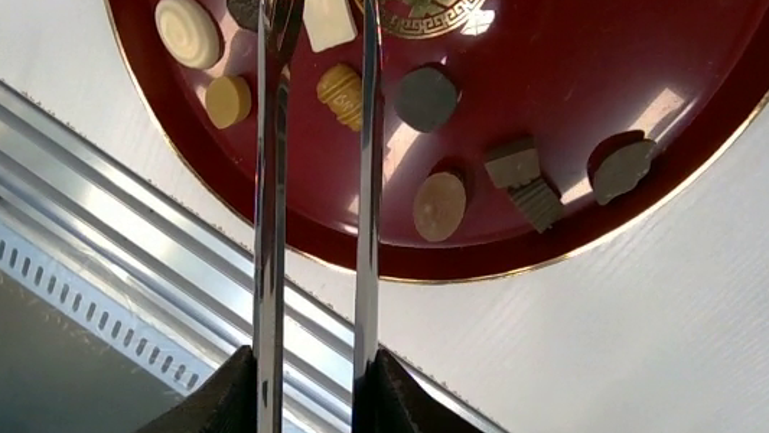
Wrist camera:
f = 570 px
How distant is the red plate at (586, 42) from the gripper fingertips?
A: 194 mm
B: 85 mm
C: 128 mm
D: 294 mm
A
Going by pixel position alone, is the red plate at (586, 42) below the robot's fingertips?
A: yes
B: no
B
